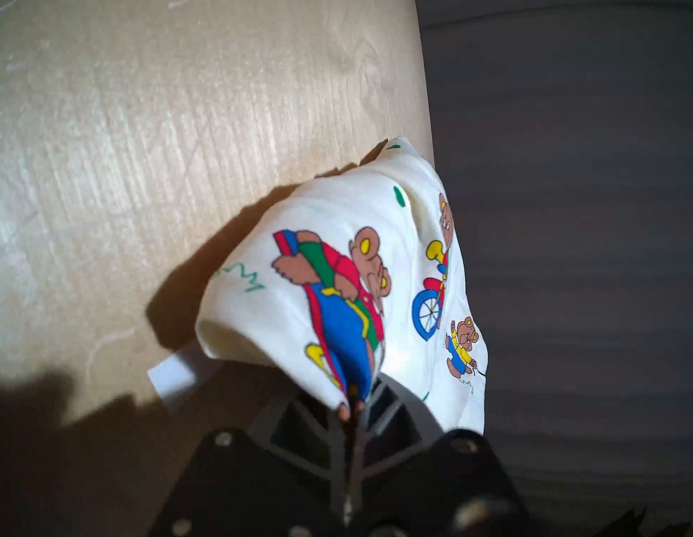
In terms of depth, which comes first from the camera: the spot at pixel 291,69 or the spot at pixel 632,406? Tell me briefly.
I'd say the spot at pixel 291,69.
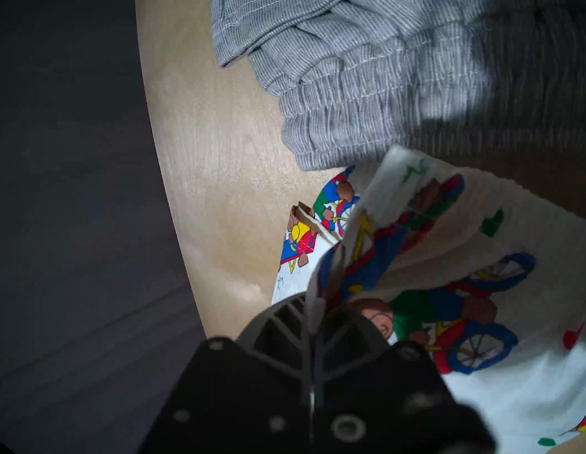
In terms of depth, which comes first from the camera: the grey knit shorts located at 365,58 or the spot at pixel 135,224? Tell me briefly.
I'd say the grey knit shorts located at 365,58.
